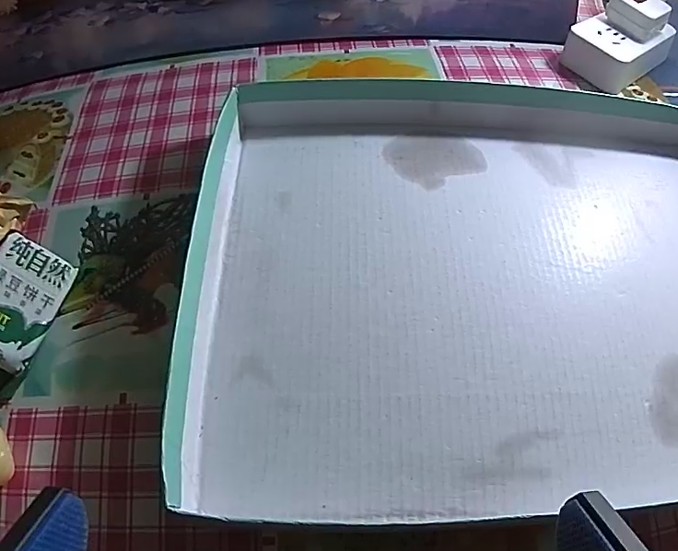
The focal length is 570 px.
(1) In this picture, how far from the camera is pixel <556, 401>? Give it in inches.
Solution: 9 in
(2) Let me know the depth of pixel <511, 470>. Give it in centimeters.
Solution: 22 cm
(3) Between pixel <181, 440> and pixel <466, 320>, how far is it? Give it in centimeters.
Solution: 14 cm
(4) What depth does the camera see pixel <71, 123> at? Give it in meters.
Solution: 0.35 m
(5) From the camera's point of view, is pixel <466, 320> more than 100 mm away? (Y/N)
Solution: Y
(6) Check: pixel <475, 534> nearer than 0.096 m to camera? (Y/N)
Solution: N
